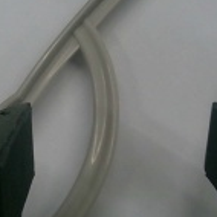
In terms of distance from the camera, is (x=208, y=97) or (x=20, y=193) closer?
(x=20, y=193)

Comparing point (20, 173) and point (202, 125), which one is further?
point (202, 125)

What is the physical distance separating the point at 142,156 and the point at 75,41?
58mm

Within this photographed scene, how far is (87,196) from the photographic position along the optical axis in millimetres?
129

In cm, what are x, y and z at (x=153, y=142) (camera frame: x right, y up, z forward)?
(1.9, -1.5, 14.1)

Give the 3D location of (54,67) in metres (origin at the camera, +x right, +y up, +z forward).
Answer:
(-0.024, 0.018, 0.146)

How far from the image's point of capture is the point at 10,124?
84mm

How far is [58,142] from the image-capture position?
0.140 meters

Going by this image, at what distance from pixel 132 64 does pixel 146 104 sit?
0.019 m

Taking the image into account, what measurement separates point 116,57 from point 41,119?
0.142ft

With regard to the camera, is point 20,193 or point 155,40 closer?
point 20,193

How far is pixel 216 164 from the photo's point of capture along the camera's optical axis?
0.312 feet

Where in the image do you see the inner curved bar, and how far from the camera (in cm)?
(103, 129), 13.6 cm

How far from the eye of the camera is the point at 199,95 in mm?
147

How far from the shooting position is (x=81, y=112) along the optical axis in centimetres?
14.4

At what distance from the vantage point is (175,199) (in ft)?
0.447

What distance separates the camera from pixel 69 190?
5.35 inches

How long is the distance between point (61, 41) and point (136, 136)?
53mm
